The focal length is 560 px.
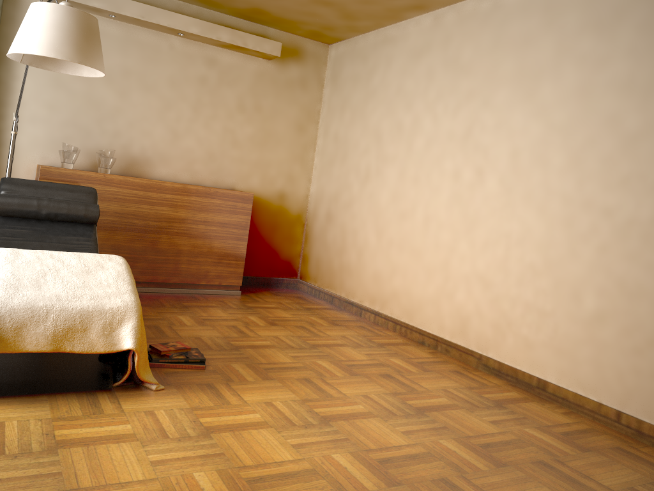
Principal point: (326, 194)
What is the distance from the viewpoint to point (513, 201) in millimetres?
3460

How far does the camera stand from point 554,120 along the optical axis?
3.27m

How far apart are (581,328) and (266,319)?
212 cm

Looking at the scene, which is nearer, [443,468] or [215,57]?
[443,468]

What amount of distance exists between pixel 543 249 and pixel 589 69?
1031mm

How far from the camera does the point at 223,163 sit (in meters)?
5.21

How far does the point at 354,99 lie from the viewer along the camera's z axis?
17.0ft

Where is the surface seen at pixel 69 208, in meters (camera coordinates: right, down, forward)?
(-1.59, 0.08, 3.48)

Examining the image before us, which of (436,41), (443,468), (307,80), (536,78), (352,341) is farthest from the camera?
(307,80)

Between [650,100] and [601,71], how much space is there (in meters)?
0.34

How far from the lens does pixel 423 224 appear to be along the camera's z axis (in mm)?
4149

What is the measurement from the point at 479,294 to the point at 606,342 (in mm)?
884

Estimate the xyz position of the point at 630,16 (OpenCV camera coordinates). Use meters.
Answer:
(1.58, -0.93, 2.95)

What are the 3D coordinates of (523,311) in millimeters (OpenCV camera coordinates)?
(1150, 680, 3302)

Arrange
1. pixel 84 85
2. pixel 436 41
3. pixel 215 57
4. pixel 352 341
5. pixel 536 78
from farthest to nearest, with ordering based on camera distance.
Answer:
pixel 215 57, pixel 84 85, pixel 436 41, pixel 352 341, pixel 536 78

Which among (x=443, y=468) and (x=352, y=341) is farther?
(x=352, y=341)

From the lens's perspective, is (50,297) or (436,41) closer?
(50,297)

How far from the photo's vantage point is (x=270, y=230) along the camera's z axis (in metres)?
5.49

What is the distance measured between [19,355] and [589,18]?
3.44 meters

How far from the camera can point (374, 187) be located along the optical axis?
15.6 feet

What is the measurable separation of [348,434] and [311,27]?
12.6 feet

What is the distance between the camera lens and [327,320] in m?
4.36

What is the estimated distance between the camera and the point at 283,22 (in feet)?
16.9
